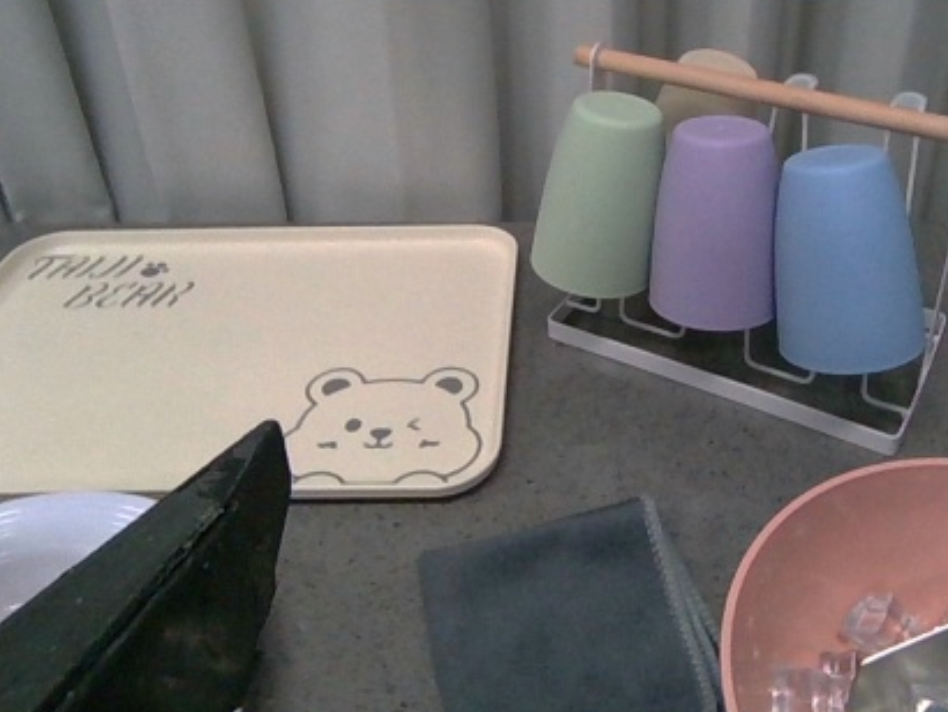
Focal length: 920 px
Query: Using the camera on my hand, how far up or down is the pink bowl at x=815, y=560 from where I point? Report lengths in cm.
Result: down: 23 centimetres
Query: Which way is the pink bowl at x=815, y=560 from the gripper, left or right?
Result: right
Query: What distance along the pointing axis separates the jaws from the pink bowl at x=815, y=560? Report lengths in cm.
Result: 18 centimetres
